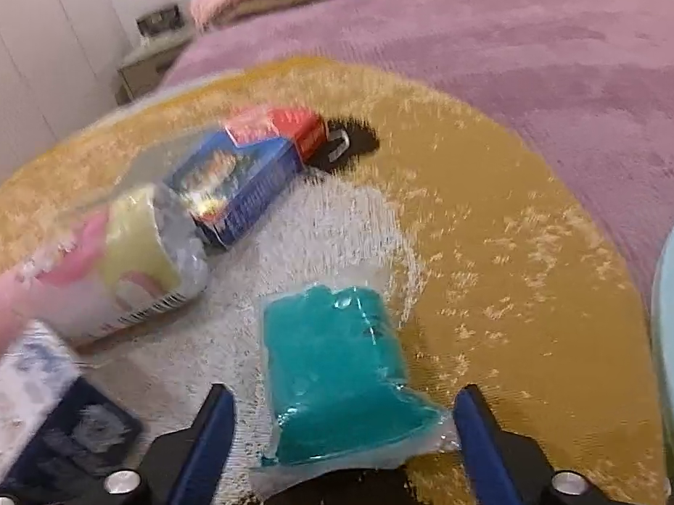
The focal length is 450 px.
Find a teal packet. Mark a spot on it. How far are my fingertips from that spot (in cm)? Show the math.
Where the fingertips would meet: pixel (352, 411), depth ≈ 12.9 cm
Teal packet: pixel (342, 403), depth ≈ 11.2 cm
Ahead = object depth − fingertip depth = 11.2 − 12.9 = -1.7 cm
Right of the fingertips ≈ -0.3 cm
Down from the fingertips ≈ -0.7 cm
Total distance = √(ahead² + right² + down²) = √((-1.7)² + (-0.3)² + (-0.7)²) = 1.9 cm
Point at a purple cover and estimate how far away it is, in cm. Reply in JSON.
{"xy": [644, 99], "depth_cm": 54.2}
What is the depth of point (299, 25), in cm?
105.7
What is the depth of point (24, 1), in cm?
110.4
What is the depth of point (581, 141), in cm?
49.6
